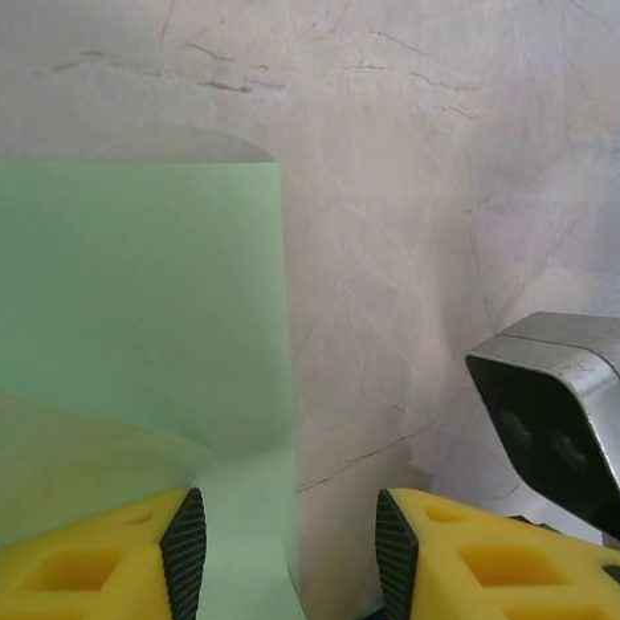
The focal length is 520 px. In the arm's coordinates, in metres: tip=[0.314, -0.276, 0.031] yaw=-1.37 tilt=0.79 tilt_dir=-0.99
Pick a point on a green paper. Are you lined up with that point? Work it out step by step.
Green paper: at (77, 323)
Where the gripper would land, going straight down: (242, 489)
Gap right in the picture ≈ -0.030 m
Gap up in the picture ≈ 0.038 m
Picture right, in the arm's axes = (cos(yaw), sin(yaw)) = (cos(-1.37), sin(-1.37)) = (0.199, -0.980)
Picture up, in the arm's axes = (-sin(yaw), cos(yaw)) = (0.980, 0.199)
Move = gap right × picture right + gap up × picture up = -0.030 × (0.199, -0.980) + 0.038 × (0.980, 0.199) = (0.031, 0.037) m
New position = tip + move = (0.314, -0.276) + (0.031, 0.037) = (0.345, -0.239) m
Distance to move = √(0.031² + 0.037²) = 0.048 m
Lined up (within 0.02 m)? 0.048 ≥ 0.02, so no
